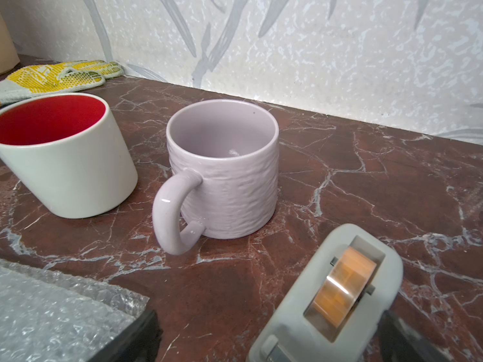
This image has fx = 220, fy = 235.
Compared with the bubble wrap near column 35, row 328, is the lilac-grey mug further right or left in the photo?
right

If someone slid the bubble wrap near column 35, row 328 over to the lilac-grey mug, would it travel up or down in the frame?
up

Is a 4cm forward movement of the gripper going to overshoot the lilac-grey mug with the fingertips?
nope

